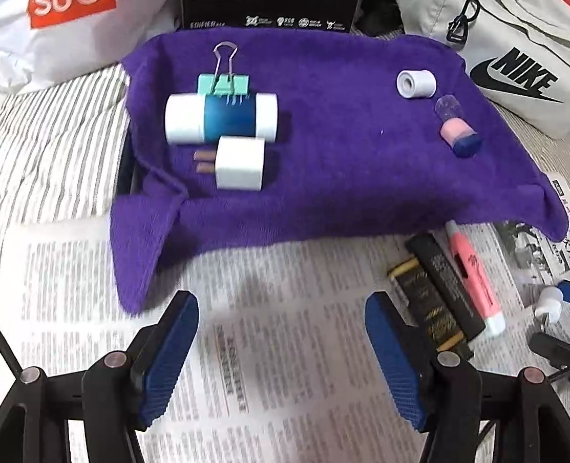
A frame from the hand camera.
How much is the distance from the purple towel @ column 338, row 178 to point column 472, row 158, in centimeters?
14.6 cm
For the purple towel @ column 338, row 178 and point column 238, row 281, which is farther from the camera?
the purple towel @ column 338, row 178
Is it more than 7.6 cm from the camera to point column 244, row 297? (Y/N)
Y
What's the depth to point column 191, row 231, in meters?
0.159 m
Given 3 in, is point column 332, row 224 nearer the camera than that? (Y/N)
N
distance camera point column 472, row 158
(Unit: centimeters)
25.1 cm
